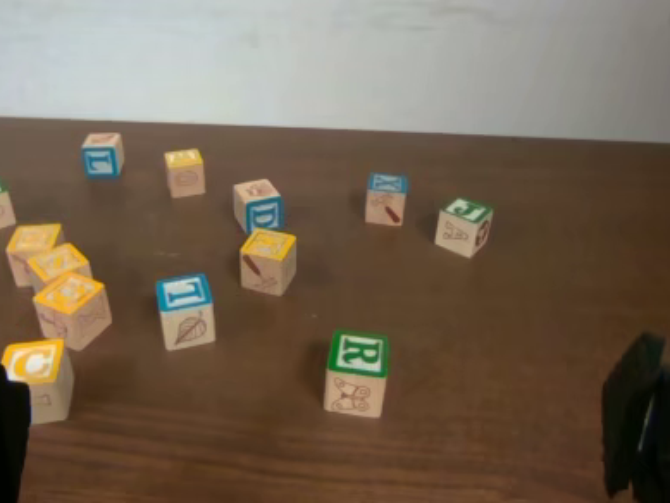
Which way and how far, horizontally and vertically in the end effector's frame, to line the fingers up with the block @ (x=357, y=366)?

right: 3.5 cm, then down: 12.8 cm

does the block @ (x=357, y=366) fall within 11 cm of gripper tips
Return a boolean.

false

